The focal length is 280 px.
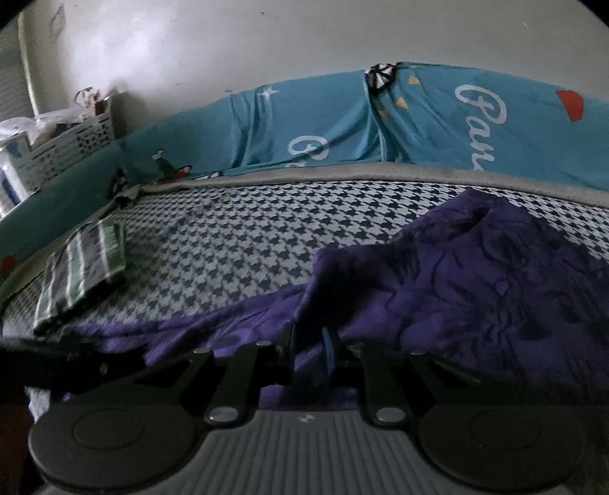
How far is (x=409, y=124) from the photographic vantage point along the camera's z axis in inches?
14.54

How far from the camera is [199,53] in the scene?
507 millimetres

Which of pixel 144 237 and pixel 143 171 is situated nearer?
pixel 144 237

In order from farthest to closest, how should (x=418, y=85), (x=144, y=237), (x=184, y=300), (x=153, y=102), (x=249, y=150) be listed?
(x=153, y=102) > (x=249, y=150) > (x=144, y=237) > (x=418, y=85) > (x=184, y=300)

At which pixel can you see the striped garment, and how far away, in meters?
(84,263), 0.337 meters

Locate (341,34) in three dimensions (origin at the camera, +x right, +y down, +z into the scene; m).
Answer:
(0.068, -0.430, 0.402)

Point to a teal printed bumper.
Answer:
[381, 126]

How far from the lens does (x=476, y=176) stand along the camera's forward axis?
34.0cm

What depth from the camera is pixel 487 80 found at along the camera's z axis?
29.4 centimetres

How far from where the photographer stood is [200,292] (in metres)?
0.291

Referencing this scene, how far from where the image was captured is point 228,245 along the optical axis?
350 mm

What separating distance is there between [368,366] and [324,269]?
0.371ft

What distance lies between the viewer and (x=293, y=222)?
1.163 ft

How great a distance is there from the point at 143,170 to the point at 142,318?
544 millimetres

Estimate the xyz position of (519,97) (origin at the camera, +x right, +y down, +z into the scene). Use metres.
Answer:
(0.319, -0.248, 0.277)

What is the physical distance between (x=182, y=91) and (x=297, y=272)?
62.4 centimetres

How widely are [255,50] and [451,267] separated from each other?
57.8 centimetres

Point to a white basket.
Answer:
(65,149)

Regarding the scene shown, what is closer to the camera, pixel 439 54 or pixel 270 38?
pixel 439 54

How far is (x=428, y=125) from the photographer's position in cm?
35.8
